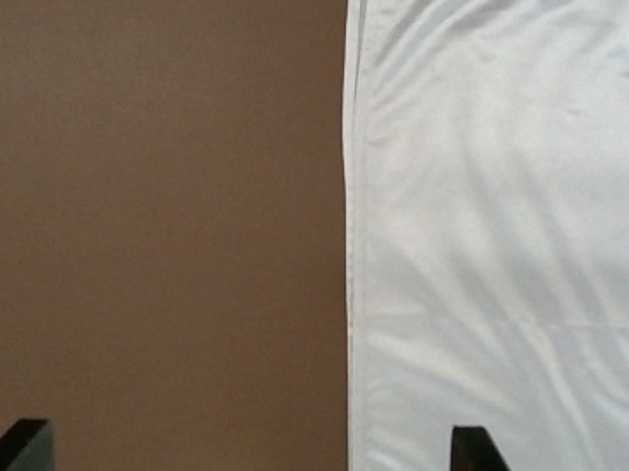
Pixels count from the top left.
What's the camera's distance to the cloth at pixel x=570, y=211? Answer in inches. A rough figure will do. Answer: about 24 in
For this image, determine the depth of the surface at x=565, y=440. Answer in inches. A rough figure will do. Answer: about 25 in
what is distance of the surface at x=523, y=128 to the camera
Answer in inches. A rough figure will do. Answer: about 23 in
